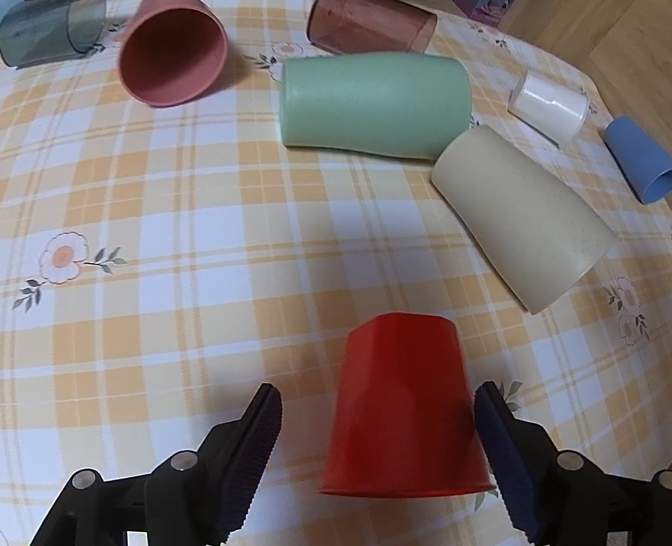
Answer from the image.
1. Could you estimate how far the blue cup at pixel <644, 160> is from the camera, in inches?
Approximately 12.2 in
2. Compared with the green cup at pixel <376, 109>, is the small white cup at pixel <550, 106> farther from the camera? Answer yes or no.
Yes
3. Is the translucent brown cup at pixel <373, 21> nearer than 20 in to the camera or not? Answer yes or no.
Yes
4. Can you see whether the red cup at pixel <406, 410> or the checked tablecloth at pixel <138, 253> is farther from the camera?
The checked tablecloth
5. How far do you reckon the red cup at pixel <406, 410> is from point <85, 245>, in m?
Approximately 0.173 m
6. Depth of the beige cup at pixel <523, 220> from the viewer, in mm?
Approximately 174 mm
